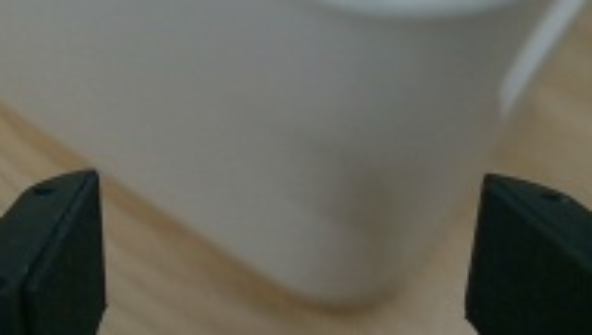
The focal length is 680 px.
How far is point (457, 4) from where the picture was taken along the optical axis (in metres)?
0.125

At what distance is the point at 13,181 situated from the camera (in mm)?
273

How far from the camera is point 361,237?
0.654 ft

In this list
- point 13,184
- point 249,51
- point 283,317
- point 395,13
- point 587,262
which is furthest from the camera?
point 13,184

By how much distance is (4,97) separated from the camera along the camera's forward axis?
276mm

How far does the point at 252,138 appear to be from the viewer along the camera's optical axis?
0.177 meters

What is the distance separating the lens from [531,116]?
30.6 cm

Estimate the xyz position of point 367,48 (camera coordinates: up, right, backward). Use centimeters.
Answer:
(2.3, 1.3, -13.3)

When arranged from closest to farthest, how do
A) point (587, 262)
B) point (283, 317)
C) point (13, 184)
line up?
point (587, 262), point (283, 317), point (13, 184)

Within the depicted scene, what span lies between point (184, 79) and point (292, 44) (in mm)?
43

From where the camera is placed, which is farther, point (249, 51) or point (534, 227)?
point (249, 51)

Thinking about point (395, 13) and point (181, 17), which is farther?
point (181, 17)

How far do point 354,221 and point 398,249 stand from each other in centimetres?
2.8

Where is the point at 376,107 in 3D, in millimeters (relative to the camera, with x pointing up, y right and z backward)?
(13, 17, -147)

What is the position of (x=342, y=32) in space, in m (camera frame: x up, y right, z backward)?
(0.026, 0.008, -0.131)

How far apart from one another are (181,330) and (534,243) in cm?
17.2

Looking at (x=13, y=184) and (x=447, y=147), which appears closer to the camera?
(x=447, y=147)

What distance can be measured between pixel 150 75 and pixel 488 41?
0.293ft

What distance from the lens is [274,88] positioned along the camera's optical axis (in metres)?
0.155

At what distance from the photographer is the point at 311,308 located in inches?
9.69

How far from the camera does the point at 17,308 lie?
68mm

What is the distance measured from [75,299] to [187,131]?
11.4 cm

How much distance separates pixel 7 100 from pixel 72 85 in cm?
7.1
